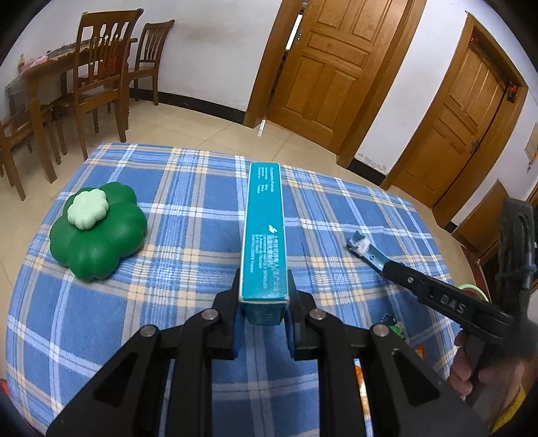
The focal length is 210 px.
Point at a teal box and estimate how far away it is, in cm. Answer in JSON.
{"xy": [264, 298], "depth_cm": 7.5}
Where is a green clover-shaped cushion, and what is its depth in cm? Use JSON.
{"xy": [92, 252], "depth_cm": 10.5}
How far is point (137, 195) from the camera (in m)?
0.180
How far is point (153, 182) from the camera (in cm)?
19.7
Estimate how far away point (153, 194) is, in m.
0.186
